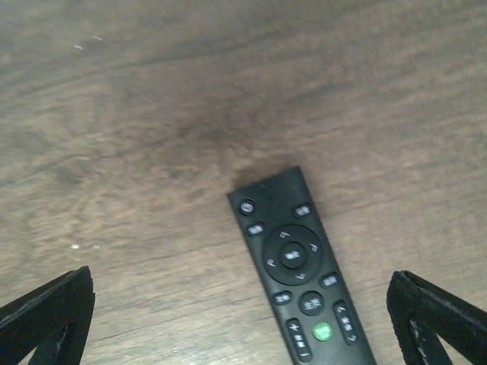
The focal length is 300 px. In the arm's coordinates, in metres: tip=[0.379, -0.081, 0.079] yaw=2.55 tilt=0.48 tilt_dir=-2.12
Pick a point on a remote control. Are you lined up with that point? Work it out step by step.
Remote control: pixel (295, 262)
Spot straight below the gripper: (249, 256)
Gap right in the picture ≈ 0.022 m
Gap up in the picture ≈ -0.002 m
Picture right, in the arm's axes = (cos(yaw), sin(yaw)) = (cos(2.55), sin(2.55)) = (-0.830, 0.558)
Picture up, in the arm's axes = (-sin(yaw), cos(yaw)) = (-0.558, -0.830)
Move = gap right * picture right + gap up * picture up = 0.022 * (-0.830, 0.558) + (-0.002) * (-0.558, -0.830) = (-0.017, 0.014) m
New position = tip + move = (0.379, -0.081) + (-0.017, 0.014) = (0.362, -0.067) m
Length of the move = sqrt((-0.017)^2 + 0.014^2) = 0.022 m
Lined up (within 0.02 m)? 0.022 >= 0.02, so no
